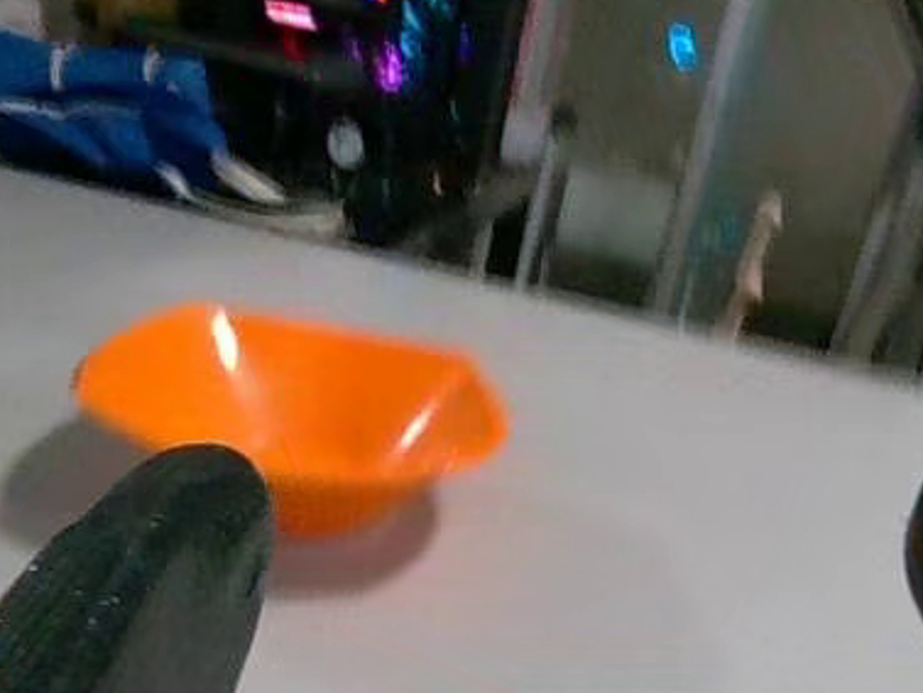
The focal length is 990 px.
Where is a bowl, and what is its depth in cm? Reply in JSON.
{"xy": [285, 410], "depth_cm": 47.4}
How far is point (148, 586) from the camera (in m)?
0.071
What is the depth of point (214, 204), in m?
0.980
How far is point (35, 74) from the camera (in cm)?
95.6
